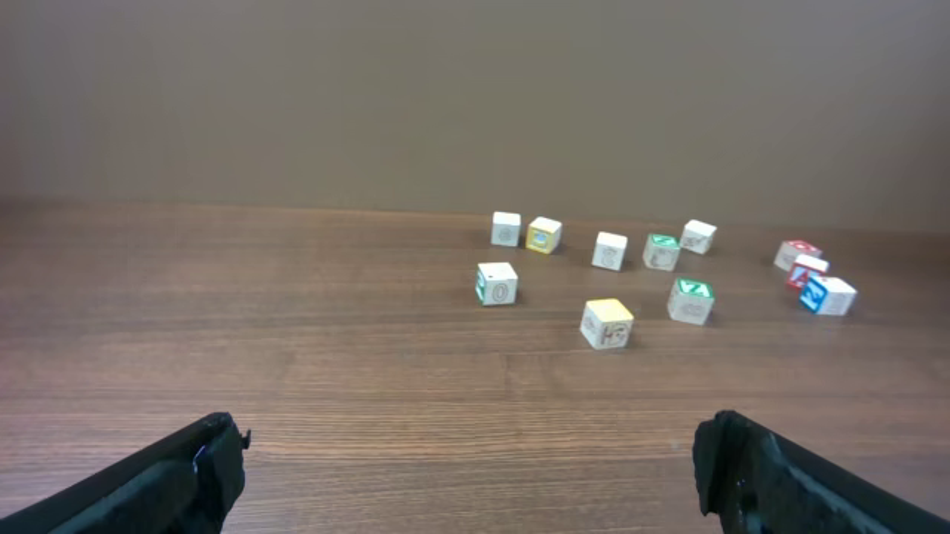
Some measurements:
How big is the sideways gap from the hand to the oval-marked cube near (609,318), and which way in inches? Just the number. Positive means right.

+4.3

how far forward along the approach axis is the oval-marked cube near (609,318) relative to the finger tips
Give it in inches. Just the number.

10.5

